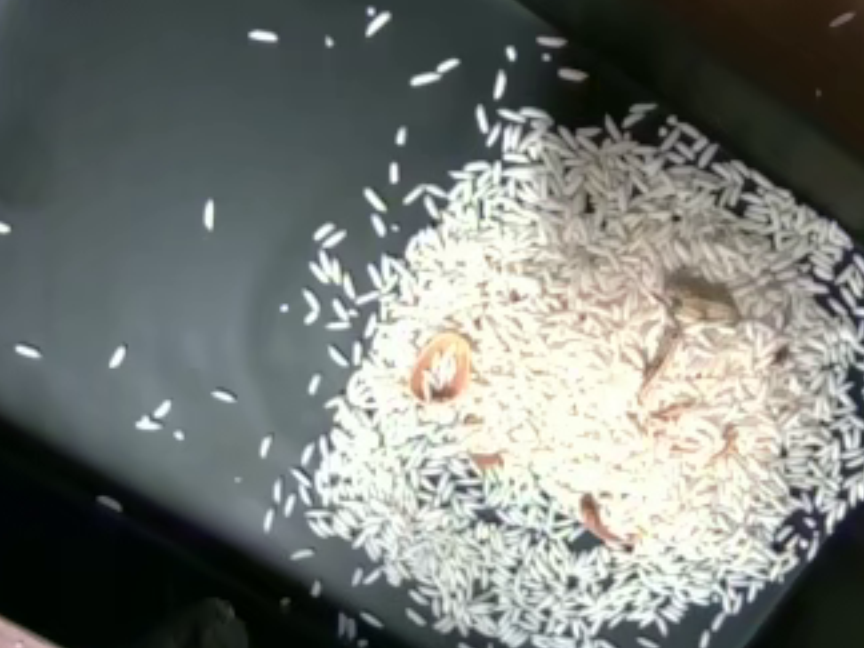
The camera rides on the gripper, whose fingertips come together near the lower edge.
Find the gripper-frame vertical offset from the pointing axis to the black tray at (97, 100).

Move the gripper 0.03 m up.

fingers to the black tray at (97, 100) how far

Around 0.18 m to the black tray at (97, 100).

